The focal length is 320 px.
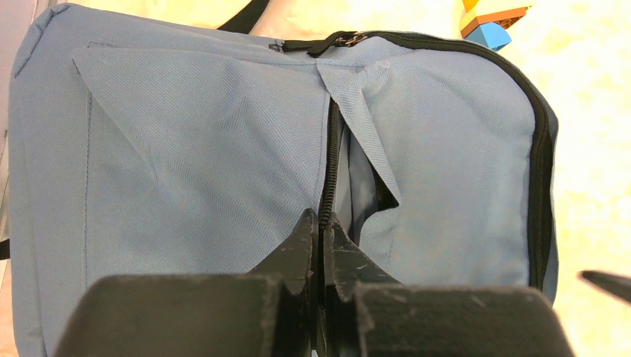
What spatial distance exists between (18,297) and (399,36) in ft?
0.97

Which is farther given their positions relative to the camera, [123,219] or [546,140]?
[546,140]

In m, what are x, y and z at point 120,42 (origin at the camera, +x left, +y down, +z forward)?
(0.124, -0.084, 0.196)

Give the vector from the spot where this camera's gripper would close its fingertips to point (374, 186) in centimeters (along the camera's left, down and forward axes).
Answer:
(-3.4, -1.4, 5.4)

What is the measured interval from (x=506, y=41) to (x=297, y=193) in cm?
33.9

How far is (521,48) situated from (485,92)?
0.709 ft

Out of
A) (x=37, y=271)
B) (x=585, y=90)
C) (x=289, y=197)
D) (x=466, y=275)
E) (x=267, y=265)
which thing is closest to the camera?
(x=267, y=265)

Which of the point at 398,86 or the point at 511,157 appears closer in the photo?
the point at 398,86

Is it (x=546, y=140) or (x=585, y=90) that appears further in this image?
(x=585, y=90)

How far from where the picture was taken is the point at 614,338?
0.38 m

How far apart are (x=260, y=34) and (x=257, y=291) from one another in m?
0.36

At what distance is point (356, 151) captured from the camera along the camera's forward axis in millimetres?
197

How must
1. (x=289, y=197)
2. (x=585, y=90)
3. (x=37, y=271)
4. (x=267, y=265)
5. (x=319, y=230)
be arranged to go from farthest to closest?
(x=585, y=90), (x=37, y=271), (x=289, y=197), (x=319, y=230), (x=267, y=265)

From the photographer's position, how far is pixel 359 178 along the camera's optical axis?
204 millimetres

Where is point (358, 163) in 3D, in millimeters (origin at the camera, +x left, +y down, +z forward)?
(-23, -9, 199)

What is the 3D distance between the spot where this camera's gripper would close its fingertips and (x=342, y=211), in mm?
54

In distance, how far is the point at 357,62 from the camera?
21.4cm

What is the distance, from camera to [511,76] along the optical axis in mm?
261

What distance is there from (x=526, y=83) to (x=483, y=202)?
103 millimetres

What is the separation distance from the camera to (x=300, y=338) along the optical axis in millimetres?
56

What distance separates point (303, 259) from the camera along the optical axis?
89 mm

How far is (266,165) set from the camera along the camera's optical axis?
168 millimetres

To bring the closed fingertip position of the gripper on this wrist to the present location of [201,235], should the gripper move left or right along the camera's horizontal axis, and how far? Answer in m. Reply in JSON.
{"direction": "left", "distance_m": 0.067}

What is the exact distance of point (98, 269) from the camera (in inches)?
7.26

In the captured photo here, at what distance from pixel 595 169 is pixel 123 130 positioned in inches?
19.94

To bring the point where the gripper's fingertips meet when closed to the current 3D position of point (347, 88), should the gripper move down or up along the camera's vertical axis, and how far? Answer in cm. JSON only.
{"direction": "up", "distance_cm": 7.0}

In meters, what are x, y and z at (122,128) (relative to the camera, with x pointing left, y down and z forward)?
(0.113, -0.029, 0.182)
